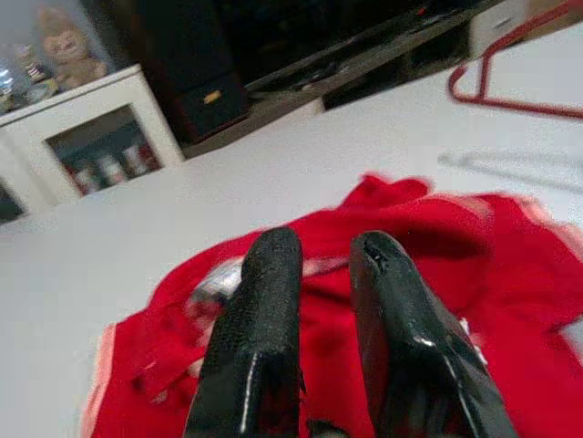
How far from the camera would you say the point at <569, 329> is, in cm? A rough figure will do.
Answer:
Depth: 18 centimeters.
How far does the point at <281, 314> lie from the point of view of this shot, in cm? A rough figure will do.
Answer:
Depth: 7 centimeters.
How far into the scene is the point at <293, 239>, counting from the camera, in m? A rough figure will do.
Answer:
0.09 meters.
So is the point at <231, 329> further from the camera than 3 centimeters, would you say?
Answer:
yes
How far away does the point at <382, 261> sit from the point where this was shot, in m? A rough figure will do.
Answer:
About 0.08 meters from the camera.
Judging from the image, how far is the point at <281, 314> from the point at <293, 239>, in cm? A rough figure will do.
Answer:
roughly 3 centimeters
